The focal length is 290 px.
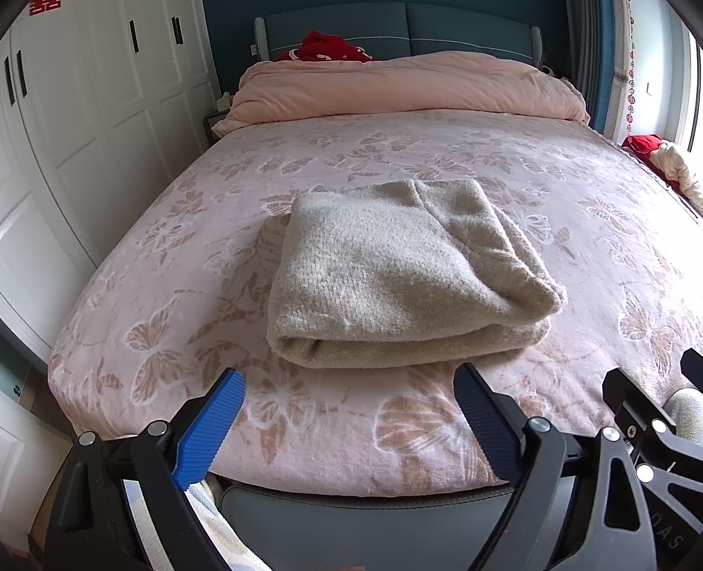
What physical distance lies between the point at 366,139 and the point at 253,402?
2.128ft

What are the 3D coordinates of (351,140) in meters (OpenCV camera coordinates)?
(0.000, -0.367, 0.655)

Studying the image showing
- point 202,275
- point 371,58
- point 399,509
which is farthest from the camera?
point 371,58

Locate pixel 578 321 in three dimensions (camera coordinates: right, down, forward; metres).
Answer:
(0.251, 0.039, 0.239)

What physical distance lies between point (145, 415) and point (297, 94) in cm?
102.8

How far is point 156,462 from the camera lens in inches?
1.98

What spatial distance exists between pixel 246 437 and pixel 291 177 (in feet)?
1.52

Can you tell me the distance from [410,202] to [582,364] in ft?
0.86

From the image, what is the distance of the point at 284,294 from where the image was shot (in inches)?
8.45

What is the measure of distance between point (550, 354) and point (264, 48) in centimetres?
201.9

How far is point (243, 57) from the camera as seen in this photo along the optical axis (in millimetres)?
1428

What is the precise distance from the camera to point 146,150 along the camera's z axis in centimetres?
104.4

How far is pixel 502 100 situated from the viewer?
89.5 centimetres

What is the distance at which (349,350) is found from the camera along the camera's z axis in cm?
21.7

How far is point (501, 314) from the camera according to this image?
0.624 ft

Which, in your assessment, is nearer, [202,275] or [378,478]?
[378,478]

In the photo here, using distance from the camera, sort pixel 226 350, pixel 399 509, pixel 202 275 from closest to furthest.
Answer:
1. pixel 399 509
2. pixel 226 350
3. pixel 202 275

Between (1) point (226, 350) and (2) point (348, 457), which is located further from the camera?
(1) point (226, 350)

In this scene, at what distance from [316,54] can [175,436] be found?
148.8cm

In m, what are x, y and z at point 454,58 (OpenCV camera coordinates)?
(0.516, -1.132, 1.012)

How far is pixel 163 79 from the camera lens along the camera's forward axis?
100.7cm

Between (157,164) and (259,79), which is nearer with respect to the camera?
(259,79)

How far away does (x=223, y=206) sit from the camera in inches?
18.08
